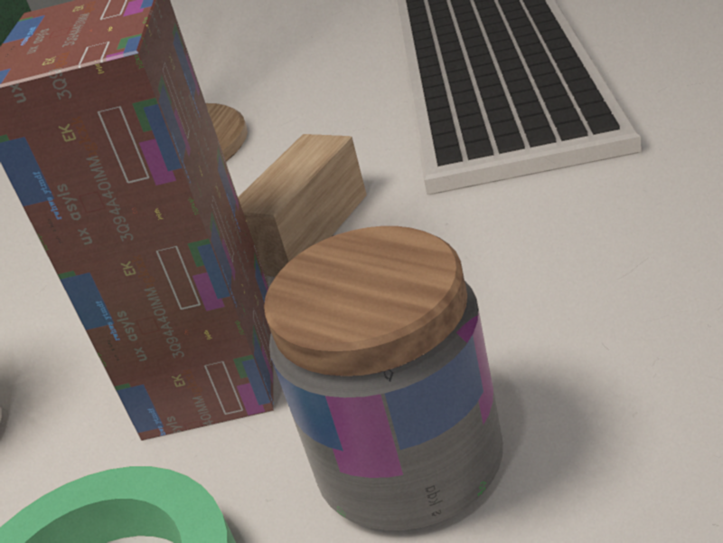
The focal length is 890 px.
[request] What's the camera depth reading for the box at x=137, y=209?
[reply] That's 0.354 m.
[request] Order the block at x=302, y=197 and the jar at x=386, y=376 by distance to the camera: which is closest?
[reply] The nearer one is the jar.
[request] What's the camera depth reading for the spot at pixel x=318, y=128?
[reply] 0.662 m, roughly.
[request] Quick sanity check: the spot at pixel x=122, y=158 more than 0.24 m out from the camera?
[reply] yes
